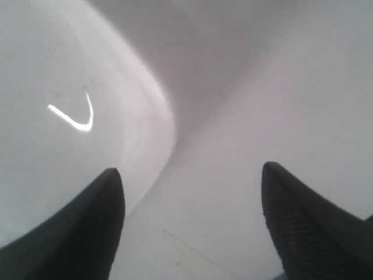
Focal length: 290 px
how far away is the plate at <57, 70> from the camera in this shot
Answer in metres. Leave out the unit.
0.168
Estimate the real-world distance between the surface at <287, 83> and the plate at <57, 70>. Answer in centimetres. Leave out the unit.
13.0
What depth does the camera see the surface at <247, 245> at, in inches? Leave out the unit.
7.5
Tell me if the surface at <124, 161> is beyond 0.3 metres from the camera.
no
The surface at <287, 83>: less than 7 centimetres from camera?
no
